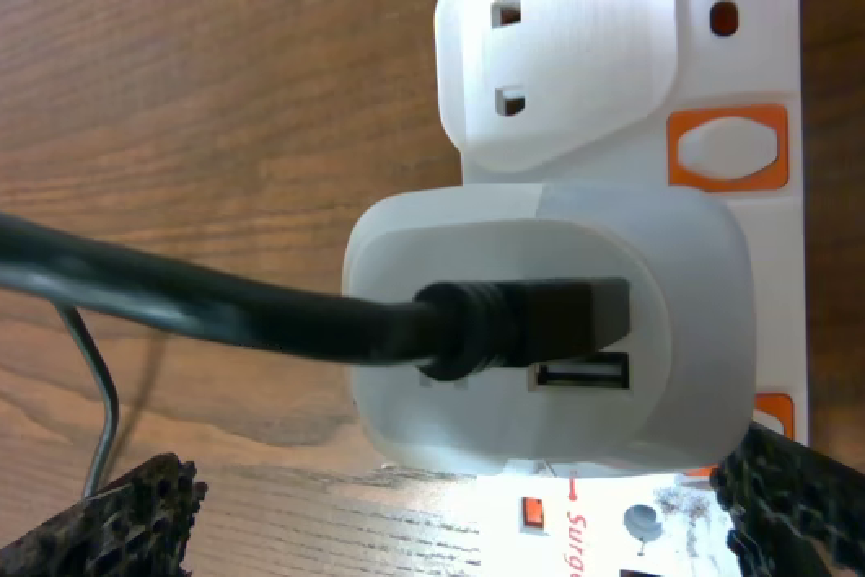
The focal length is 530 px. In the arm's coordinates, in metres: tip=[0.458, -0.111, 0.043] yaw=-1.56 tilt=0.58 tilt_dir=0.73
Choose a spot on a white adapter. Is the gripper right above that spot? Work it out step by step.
White adapter: at (553, 409)
Spot straight below the gripper: (432, 484)
Error right in the picture ≈ 0.023 m
Error up in the picture ≈ 0.018 m
Picture right, in the arm's axes = (cos(yaw), sin(yaw)) = (cos(-1.56), sin(-1.56)) = (0.011, -1.000)
Picture up, in the arm's axes = (-sin(yaw), cos(yaw)) = (1.000, 0.011)
Move = error right × picture right + error up × picture up = 0.023 × (0.011, -1.000) + 0.018 × (1.000, 0.011) = (0.018, -0.023) m
Target = tip + move = (0.458, -0.111) + (0.018, -0.023) = (0.476, -0.134) m
Length of the move = √(0.018² + (-0.023)²) = 0.029 m
Lined up (within 0.02 m)? 0.029 ≥ 0.02, so no
